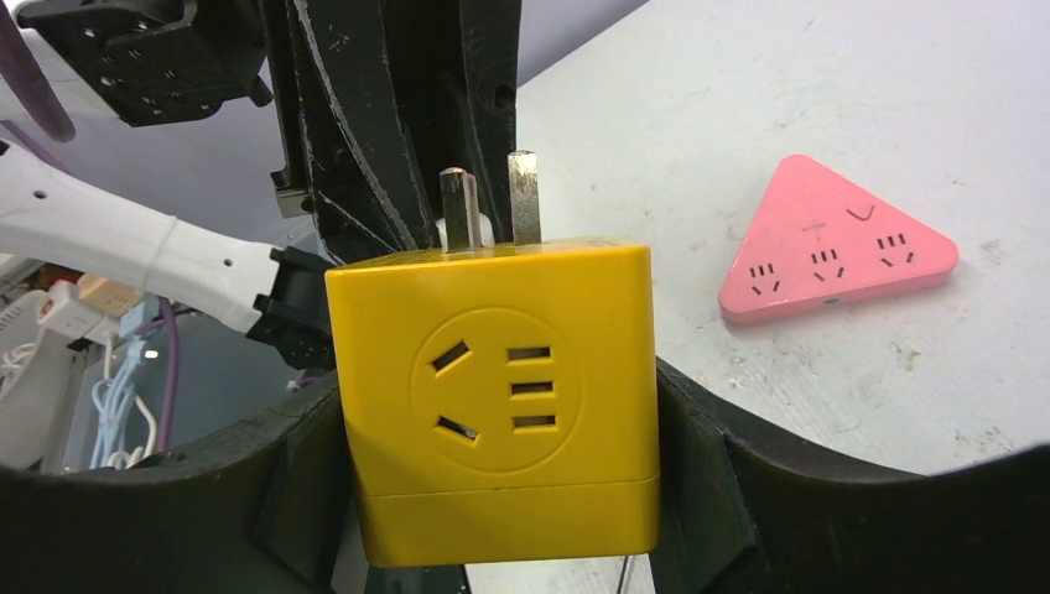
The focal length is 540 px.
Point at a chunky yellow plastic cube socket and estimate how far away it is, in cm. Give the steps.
Pixel: (497, 358)
Edges: (345, 411), (655, 394)
Span in the image = sqrt((655 - 345)^2 + (411 - 394)^2) = 310 px
Actual span: about 5.6 cm
Distance from the camera = focal length * actual span / span in the image = 540 * 5.6 / 310 = 9.8 cm
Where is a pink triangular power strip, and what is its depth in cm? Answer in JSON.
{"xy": [836, 250], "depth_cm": 37.4}
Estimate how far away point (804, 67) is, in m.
0.510
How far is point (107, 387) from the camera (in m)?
0.752
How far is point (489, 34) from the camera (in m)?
0.157
